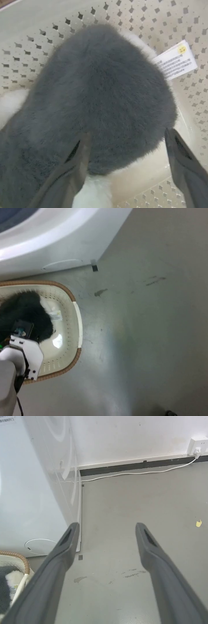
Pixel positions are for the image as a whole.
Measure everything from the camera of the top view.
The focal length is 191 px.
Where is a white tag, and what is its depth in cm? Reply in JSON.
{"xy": [175, 59], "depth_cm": 18.4}
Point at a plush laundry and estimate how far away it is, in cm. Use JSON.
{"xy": [97, 94], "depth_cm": 16.2}
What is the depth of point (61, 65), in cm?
17.2
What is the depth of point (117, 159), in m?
0.169
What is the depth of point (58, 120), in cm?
16.3
